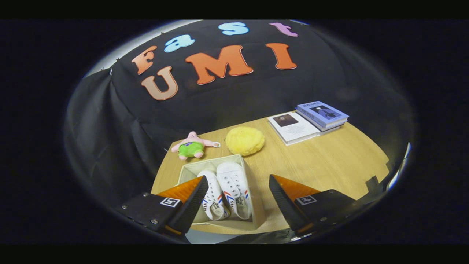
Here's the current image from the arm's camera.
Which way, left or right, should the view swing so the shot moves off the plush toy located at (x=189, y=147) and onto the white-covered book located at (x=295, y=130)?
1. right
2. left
1. right

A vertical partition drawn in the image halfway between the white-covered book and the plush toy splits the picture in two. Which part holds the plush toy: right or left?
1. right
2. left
2. left

